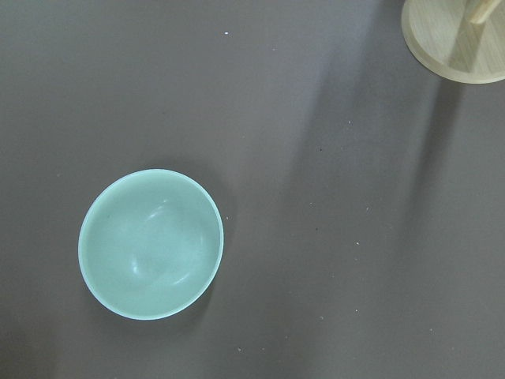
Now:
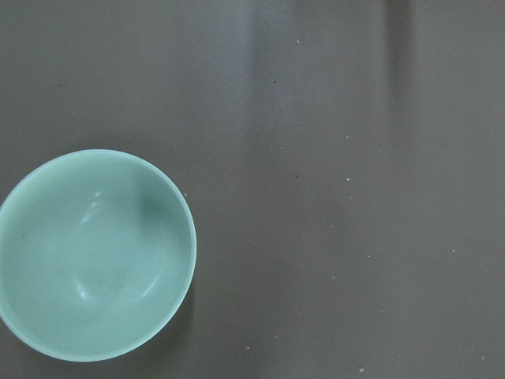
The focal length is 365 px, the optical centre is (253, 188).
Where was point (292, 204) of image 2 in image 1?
[306, 249]
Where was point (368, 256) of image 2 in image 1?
[356, 310]
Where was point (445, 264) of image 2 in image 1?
[419, 337]
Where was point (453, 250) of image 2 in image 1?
[430, 328]
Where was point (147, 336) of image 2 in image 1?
[169, 313]
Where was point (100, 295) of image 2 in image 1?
[146, 273]
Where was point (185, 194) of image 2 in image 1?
[227, 217]
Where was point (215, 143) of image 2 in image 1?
[260, 185]
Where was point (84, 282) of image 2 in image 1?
[138, 260]
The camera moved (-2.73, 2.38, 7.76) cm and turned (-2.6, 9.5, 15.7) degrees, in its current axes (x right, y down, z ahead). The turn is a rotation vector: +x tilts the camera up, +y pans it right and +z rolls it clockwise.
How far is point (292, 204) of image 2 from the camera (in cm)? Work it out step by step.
Same point in image 1: (306, 249)
Lens distortion: small
Without the rotation = (306, 249) rotated by (2.6, -9.5, -15.7) degrees = (258, 223)
Shift in x = 258 - 292 = -34 px
Pixels from centre = 258 - 253 = 5 px
Depth = (focal length * move right - pixels from centre * move ahead) / shift = (365 * (-2.73) - 5 * 7.76) / (-34) = (-996.45 - 38.8) / (-34) = -1035.25 / (-34) = 30.4 cm
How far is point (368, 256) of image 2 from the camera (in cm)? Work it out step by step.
Same point in image 1: (356, 310)
Lens distortion: small
Without the rotation = (356, 310) rotated by (2.6, -9.5, -15.7) degrees = (318, 265)
Shift in x = 318 - 368 = -50 px
Pixels from centre = 318 - 253 = 65 px
Depth = (focal length * move right - pixels from centre * move ahead) / shift = (365 * (-2.73) - 65 * 7.76) / (-50) = (-996.45 - 504.4) / (-50) = -1500.85 / (-50) = 30.0 cm
